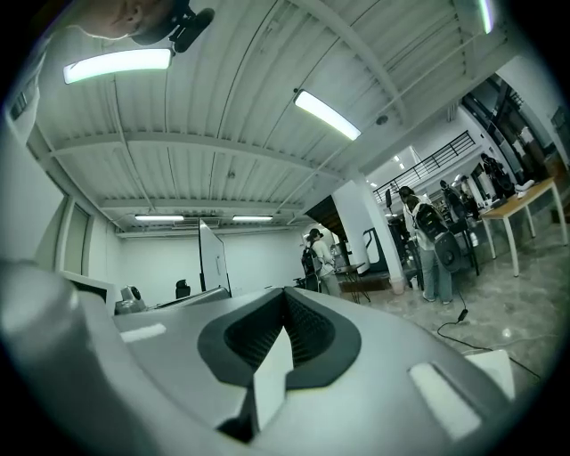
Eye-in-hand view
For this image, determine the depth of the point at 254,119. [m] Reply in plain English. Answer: Judging by eye, the point at 254,119 is 1.52 metres from the camera.
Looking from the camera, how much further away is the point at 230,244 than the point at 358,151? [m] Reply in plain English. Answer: The front-to-back separation from the point at 358,151 back to the point at 230,244 is 1.82 metres.
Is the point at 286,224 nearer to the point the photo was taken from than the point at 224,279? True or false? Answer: False
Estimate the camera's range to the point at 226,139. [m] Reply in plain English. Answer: Judging by eye, the point at 226,139 is 1.69 metres from the camera.
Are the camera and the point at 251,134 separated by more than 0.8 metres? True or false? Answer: True
